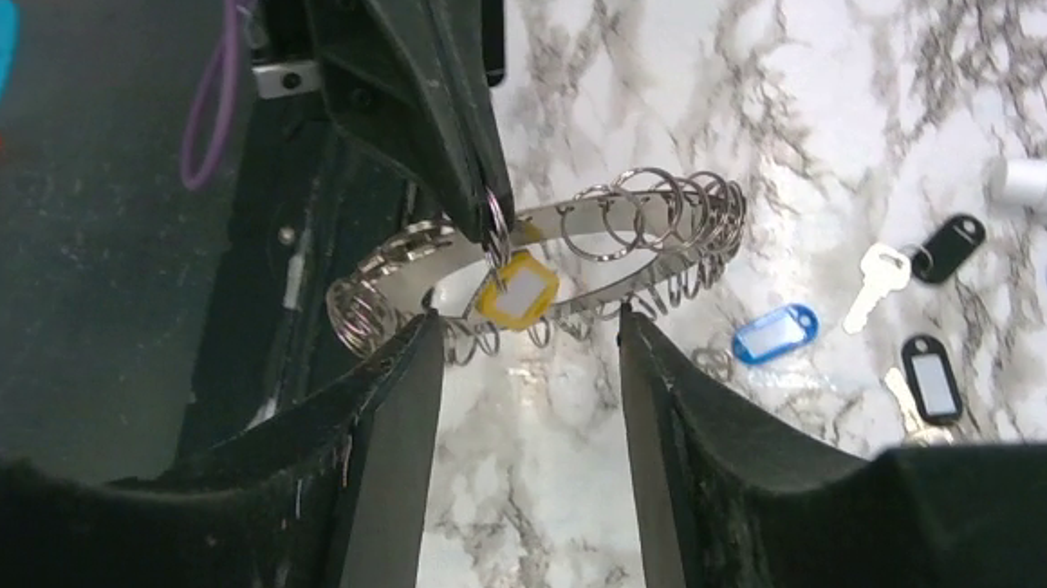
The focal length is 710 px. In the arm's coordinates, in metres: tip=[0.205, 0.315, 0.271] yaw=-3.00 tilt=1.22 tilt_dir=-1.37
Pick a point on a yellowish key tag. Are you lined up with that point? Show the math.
Yellowish key tag: pixel (528, 293)
Going straight down, the gripper lands at: (629, 428)
Offset right in the image ≈ -0.008 m
Offset up in the image ≈ 0.018 m
Image right, in the arm's axes = (cos(yaw), sin(yaw)) = (cos(-3.00), sin(-3.00)) = (-0.990, -0.141)
Image up, in the arm's axes = (-sin(yaw), cos(yaw)) = (0.141, -0.990)
Move = offset right * image right + offset up * image up = -0.008 * (-0.990, -0.141) + 0.018 * (0.141, -0.990) = (0.010, -0.017) m
New position = tip + move = (0.205, 0.315) + (0.010, -0.017) = (0.215, 0.298) m
Length of the move = sqrt(0.010^2 + (-0.017)^2) = 0.01972 m
Lined up (within 0.02 m)? 0.01972 < 0.02, so yes
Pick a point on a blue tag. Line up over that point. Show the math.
Blue tag: pixel (789, 329)
Going straight down, the gripper lands at: (629, 428)
Offset right in the image ≈ 0.091 m
Offset up in the image ≈ 0.050 m
Image right, in the arm's axes = (cos(yaw), sin(yaw)) = (cos(-3.00), sin(-3.00)) = (-0.990, -0.141)
Image up, in the arm's axes = (-sin(yaw), cos(yaw)) = (0.141, -0.990)
Move = offset right * image right + offset up * image up = 0.091 * (-0.990, -0.141) + 0.050 * (0.141, -0.990) = (-0.083, -0.062) m
New position = tip + move = (0.205, 0.315) + (-0.083, -0.062) = (0.122, 0.253) m
Length of the move = sqrt((-0.083)^2 + (-0.062)^2) = 0.104 m
Lined up before moving (within 0.02 m)? 0.104 >= 0.02, so no
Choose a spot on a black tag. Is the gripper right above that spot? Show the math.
Black tag: pixel (941, 257)
Going straight down, the gripper lands at: (629, 428)
Offset right in the image ≈ 0.175 m
Offset up in the image ≈ 0.085 m
Image right, in the arm's axes = (cos(yaw), sin(yaw)) = (cos(-3.00), sin(-3.00)) = (-0.990, -0.141)
Image up, in the arm's axes = (-sin(yaw), cos(yaw)) = (0.141, -0.990)
Move = offset right * image right + offset up * image up = 0.175 * (-0.990, -0.141) + 0.085 * (0.141, -0.990) = (-0.161, -0.109) m
New position = tip + move = (0.205, 0.315) + (-0.161, -0.109) = (0.044, 0.206) m
Length of the move = sqrt((-0.161)^2 + (-0.109)^2) = 0.194 m
Lined up (within 0.02 m)? 0.194 >= 0.02, so no
